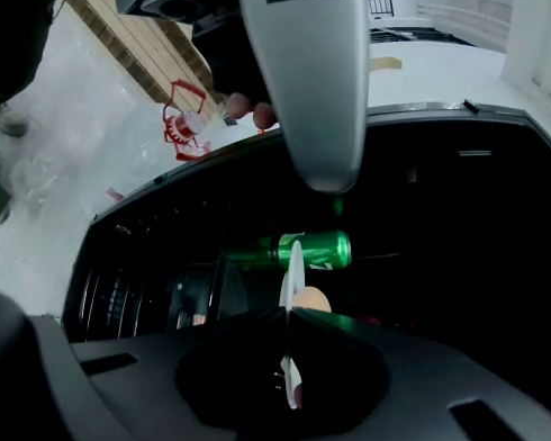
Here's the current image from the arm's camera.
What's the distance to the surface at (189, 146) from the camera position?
approx. 14.1 inches

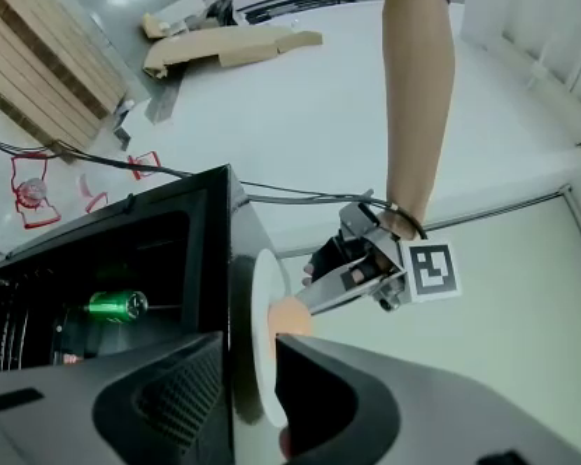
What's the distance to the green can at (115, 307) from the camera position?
approx. 10.7 inches

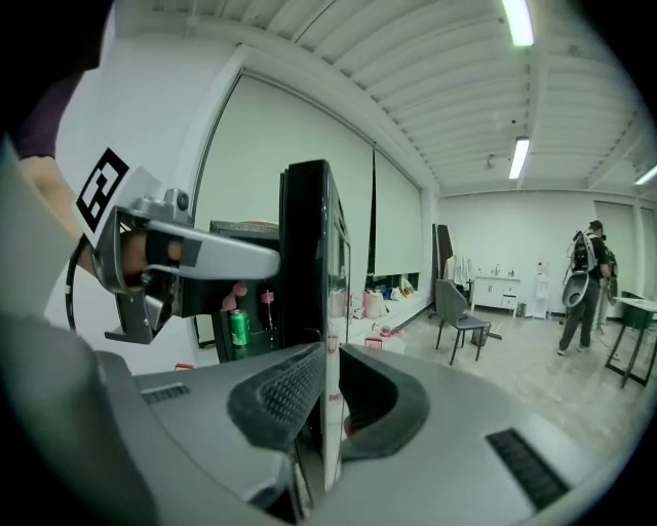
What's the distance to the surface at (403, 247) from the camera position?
approx. 94.0 inches

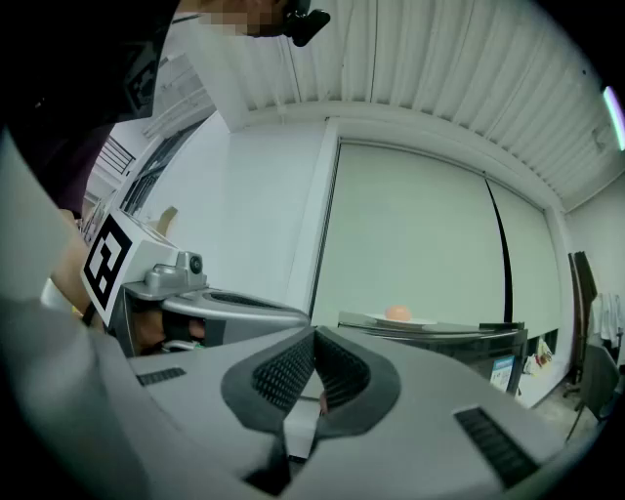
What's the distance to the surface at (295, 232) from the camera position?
approx. 32.4 inches

